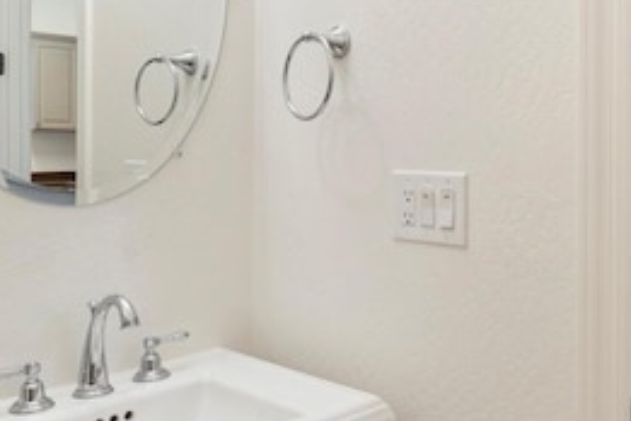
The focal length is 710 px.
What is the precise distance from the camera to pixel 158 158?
59.6 inches

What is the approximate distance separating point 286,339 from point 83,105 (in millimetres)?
618

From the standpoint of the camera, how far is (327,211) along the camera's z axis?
1.45 m

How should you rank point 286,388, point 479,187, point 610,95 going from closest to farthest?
point 610,95
point 479,187
point 286,388

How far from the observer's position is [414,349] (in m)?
1.29

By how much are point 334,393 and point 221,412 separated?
0.23 metres

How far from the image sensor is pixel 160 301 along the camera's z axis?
1528mm

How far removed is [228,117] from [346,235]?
0.40 metres

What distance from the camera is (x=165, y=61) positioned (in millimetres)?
1520

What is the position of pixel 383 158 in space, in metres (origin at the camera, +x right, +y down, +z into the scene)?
(0.13, -0.10, 1.32)

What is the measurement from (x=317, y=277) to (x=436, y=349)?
0.33 m

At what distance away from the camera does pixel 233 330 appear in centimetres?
164

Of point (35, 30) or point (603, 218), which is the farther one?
point (35, 30)

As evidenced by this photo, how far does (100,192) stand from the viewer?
145 cm

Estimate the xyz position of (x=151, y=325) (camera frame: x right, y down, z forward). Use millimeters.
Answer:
(-305, 220, 1518)

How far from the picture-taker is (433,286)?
4.08ft

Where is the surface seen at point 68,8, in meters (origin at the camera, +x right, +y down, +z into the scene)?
(-0.44, -0.38, 1.41)

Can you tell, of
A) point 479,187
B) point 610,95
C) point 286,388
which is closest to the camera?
point 610,95

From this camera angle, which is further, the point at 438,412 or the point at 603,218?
the point at 438,412

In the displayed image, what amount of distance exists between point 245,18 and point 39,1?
15.9 inches

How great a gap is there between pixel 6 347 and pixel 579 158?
101 cm

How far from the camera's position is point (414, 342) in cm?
129

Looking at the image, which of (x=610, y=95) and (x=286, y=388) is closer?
(x=610, y=95)
